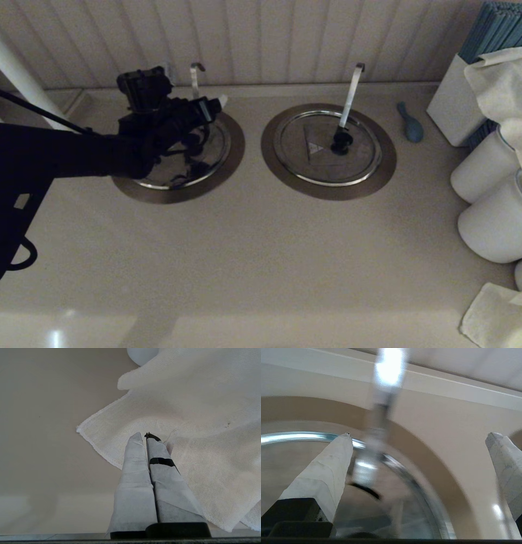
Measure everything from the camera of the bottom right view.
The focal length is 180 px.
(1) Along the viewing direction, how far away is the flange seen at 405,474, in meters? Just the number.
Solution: 0.176
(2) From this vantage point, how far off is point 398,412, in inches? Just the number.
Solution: 8.4
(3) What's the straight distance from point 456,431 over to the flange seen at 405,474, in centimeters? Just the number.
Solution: 10.3
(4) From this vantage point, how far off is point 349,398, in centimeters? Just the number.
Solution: 20.2
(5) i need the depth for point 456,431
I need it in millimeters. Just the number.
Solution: 230
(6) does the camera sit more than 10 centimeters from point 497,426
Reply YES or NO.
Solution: YES
